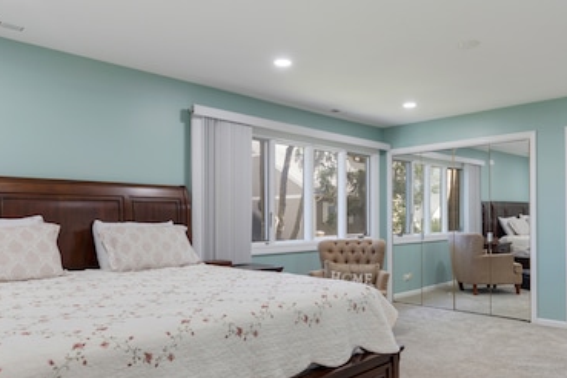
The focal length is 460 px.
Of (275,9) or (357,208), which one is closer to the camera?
(275,9)

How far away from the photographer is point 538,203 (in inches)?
196

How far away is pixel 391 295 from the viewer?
6321mm

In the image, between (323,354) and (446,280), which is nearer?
(323,354)

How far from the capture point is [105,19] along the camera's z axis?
3.23 metres

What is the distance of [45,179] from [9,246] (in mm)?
778

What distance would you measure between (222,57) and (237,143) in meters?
1.07

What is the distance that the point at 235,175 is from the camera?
4746 mm

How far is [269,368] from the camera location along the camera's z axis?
1.99 m

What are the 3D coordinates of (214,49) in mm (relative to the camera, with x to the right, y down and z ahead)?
(-535, -1084, 3748)

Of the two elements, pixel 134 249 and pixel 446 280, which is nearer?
pixel 134 249

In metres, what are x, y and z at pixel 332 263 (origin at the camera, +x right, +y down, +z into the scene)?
(0.55, 0.83, 5.00)

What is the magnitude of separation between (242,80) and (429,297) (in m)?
3.95

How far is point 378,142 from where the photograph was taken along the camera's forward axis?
21.6ft

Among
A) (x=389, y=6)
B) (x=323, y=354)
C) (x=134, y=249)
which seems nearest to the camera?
(x=323, y=354)

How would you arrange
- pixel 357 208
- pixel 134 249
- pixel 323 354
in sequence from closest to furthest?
pixel 323 354, pixel 134 249, pixel 357 208

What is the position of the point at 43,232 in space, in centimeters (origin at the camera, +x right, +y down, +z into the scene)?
(-162, 31, 322)

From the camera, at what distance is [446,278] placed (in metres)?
6.23

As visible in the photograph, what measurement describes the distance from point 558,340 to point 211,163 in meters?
3.76

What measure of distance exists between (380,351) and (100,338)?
153 cm

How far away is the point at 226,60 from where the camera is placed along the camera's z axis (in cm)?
398

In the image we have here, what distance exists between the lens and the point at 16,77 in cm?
360

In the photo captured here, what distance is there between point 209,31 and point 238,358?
7.85 ft
